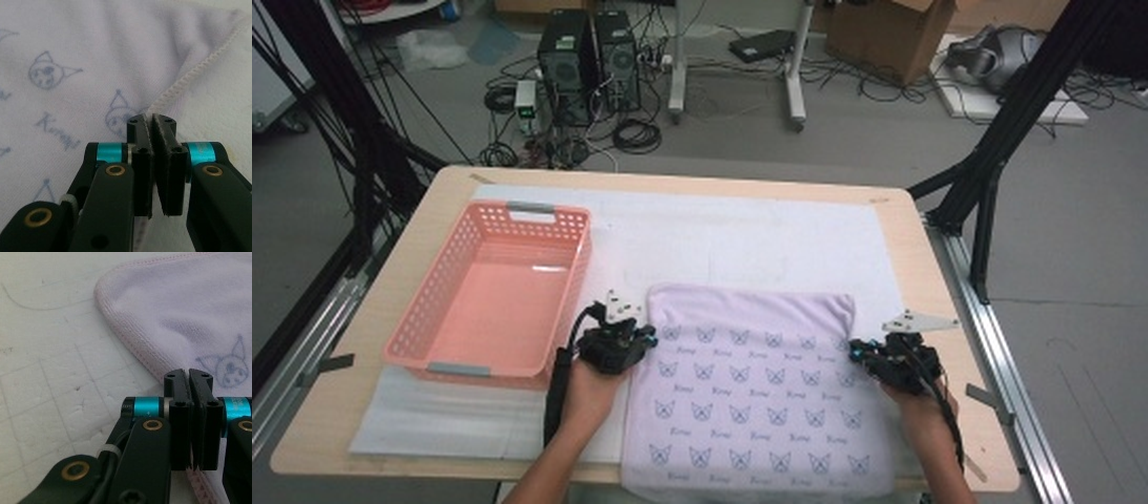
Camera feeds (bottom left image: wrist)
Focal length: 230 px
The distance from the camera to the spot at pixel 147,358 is 12 centimeters.
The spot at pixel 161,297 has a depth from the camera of 15 centimeters.
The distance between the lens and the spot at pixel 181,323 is 12 centimeters.
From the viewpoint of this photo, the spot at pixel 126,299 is 14 centimeters away.
